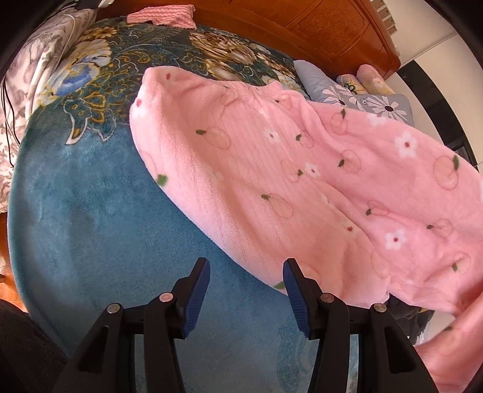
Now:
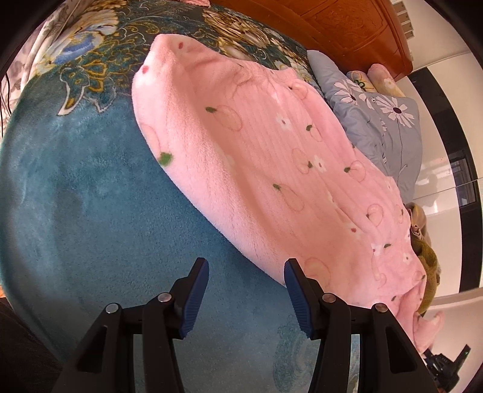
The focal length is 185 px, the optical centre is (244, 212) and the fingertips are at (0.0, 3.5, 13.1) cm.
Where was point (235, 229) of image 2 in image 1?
[224, 237]
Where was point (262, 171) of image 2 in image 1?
[250, 183]
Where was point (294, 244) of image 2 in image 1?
[280, 250]
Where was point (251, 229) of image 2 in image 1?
[238, 236]
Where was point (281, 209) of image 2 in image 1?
[268, 218]
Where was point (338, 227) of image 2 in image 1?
[330, 228]
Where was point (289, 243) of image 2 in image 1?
[275, 249]
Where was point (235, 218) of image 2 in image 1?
[223, 227]
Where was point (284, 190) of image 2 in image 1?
[273, 199]
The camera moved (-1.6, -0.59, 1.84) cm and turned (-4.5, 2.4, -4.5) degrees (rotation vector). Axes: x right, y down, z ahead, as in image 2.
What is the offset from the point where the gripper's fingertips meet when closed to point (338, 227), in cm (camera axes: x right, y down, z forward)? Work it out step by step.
In image 1: (330, 228)
Lens distortion: too large to triangulate
Depth by eye ≈ 22.1 cm
Right of the camera ≈ 12.4 cm
Down from the camera ≈ 2.0 cm
Offset = (right, down, depth) − fingertips = (12.4, 2.0, 22.1) − (0.0, 3.5, 13.1) = (12.4, -1.5, 9.0) cm
Would closing now pinch that exact spot? no
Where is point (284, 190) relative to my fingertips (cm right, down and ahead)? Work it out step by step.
In image 1: (273, 199)
Lens distortion: too large to triangulate
Depth by eye ≈ 19.6 cm
Right of the camera = (x − centre x) × depth ÷ focal length = (284 − 244) × 19.6 ÷ 185 = 4.2 cm
Down from the camera = (y − centre y) × depth ÷ focal length = (190 − 212) × 19.6 ÷ 185 = -2.3 cm
Offset = (right, down, depth) − fingertips = (4.2, -2.3, 19.6) − (0.0, 3.5, 13.1) = (4.2, -5.8, 6.5) cm
Would closing now pinch that exact spot? no
